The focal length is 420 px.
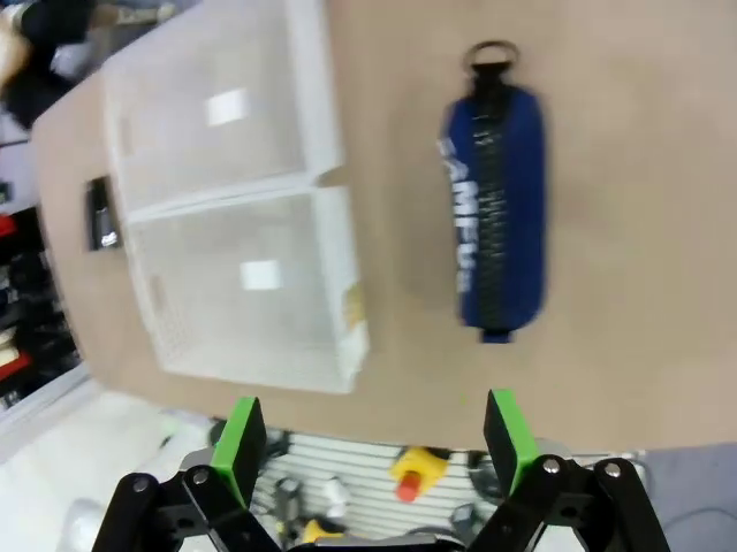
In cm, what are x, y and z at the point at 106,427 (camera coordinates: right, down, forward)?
(-121.1, 66.6, 158.0)

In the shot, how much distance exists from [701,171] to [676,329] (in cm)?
16.0

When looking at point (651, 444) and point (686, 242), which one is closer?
point (686, 242)

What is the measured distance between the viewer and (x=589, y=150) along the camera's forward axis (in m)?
0.33

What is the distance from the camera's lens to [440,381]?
0.46 metres

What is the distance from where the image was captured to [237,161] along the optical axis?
0.46 meters

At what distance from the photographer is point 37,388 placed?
5.691ft

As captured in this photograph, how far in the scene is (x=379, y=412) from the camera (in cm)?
50.9

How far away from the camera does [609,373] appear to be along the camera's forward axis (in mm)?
386

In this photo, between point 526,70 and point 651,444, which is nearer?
point 526,70

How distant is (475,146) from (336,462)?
0.67 m

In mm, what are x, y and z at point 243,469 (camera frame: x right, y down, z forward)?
(-36, 53, 106)

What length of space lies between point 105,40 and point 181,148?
5.489ft

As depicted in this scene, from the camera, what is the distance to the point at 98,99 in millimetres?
521

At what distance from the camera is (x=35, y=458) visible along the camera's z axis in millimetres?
1206

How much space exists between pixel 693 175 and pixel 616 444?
0.31 m

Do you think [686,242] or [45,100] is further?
[45,100]

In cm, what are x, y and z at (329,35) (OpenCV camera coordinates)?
(-4.1, -25.3, 37.5)

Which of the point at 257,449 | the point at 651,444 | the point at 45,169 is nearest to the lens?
the point at 257,449

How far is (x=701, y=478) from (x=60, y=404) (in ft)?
7.63

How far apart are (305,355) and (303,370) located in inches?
1.29

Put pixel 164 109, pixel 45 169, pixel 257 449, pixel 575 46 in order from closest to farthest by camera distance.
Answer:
pixel 257 449, pixel 575 46, pixel 164 109, pixel 45 169

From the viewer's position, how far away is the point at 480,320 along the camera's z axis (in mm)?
327
